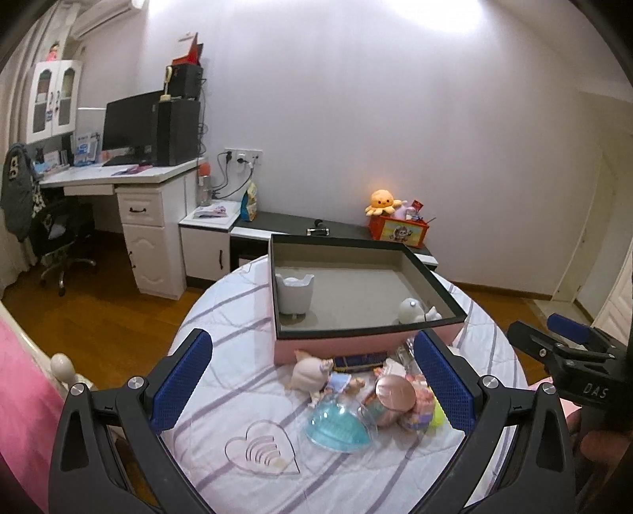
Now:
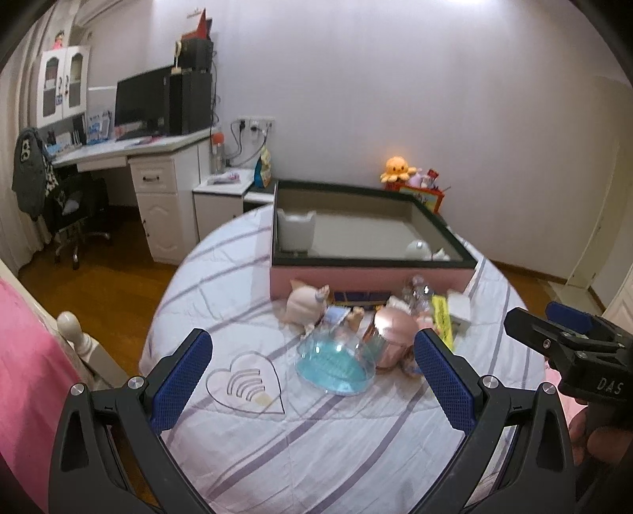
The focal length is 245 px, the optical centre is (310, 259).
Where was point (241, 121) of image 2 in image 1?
[228, 152]
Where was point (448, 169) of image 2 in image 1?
[432, 199]
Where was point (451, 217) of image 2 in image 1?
[435, 247]
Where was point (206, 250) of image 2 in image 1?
[205, 311]
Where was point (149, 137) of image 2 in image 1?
[136, 166]
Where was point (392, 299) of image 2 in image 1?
[388, 361]
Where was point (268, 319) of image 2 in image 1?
[275, 387]
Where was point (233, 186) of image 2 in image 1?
[219, 220]
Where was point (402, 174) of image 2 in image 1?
[388, 207]
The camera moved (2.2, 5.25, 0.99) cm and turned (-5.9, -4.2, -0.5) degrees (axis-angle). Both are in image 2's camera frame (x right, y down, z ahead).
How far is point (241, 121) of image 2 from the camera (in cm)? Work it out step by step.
In image 1: (228, 152)
Lens distortion: too large to triangulate
Depth ≈ 128.4 cm
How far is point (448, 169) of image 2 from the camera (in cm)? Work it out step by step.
In image 1: (432, 199)
Lens distortion: too large to triangulate
Depth ≈ 135.3 cm
